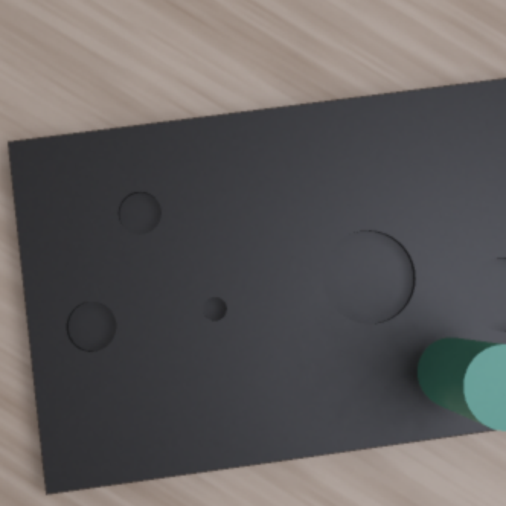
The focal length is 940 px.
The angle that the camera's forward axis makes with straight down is 4 deg.
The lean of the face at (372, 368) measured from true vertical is 90 deg.
